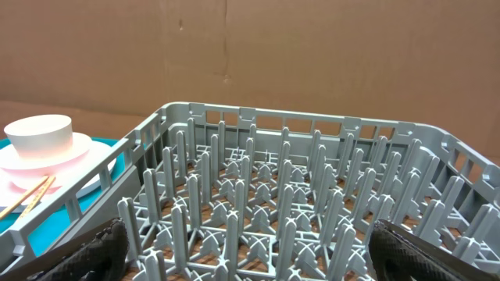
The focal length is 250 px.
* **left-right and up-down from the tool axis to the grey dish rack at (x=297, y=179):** right: 85 mm / down: 178 mm
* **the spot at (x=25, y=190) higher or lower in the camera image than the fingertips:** higher
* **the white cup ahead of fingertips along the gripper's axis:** 243 mm
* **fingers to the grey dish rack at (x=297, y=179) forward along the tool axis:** 305 mm
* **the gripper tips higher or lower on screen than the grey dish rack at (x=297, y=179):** lower
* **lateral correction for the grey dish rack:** right
